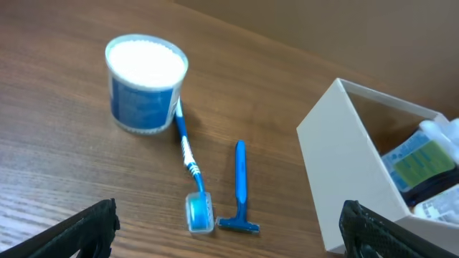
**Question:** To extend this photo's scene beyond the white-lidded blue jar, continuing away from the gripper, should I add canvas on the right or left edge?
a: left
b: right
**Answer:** a: left

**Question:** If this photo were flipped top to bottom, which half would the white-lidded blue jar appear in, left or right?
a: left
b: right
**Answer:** a: left

